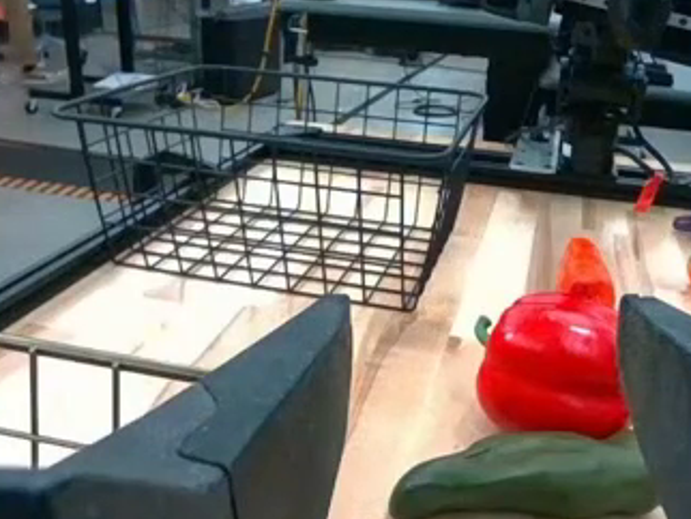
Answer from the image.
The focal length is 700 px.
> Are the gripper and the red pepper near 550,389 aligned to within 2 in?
nope
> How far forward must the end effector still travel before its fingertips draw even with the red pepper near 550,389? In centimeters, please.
19.0 cm
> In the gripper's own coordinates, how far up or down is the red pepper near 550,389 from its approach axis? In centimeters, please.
14.5 cm down
